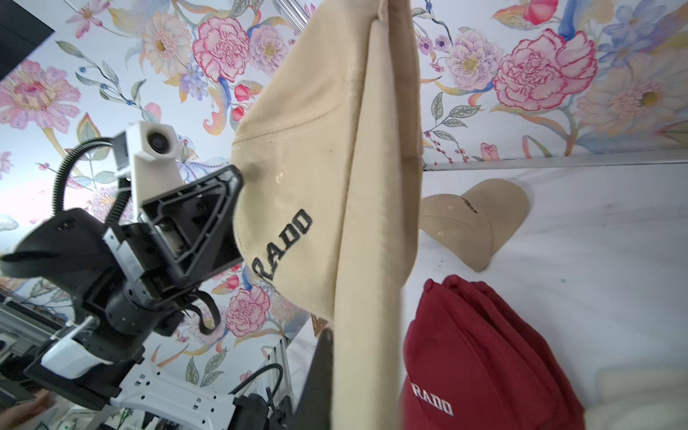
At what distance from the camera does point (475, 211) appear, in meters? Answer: 0.462 m.
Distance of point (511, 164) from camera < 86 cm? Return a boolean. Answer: True
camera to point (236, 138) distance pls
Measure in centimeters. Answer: 17.7 cm.
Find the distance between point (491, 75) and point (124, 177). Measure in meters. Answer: 0.594 m.
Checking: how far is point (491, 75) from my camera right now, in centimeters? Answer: 47.0 cm.
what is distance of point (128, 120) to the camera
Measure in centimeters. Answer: 63.1 cm.
